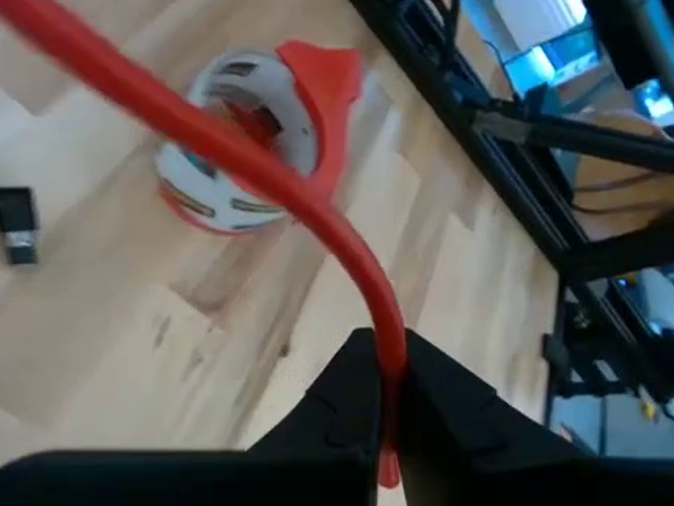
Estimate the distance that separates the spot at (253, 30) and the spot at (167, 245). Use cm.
16.9 centimeters.
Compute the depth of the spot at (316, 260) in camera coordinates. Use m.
0.323 meters.
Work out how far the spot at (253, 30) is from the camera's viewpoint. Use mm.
338 millimeters.
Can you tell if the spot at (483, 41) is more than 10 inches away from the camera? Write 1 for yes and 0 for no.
1
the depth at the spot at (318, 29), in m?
0.387 meters.
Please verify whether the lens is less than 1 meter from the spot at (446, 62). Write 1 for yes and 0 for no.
1
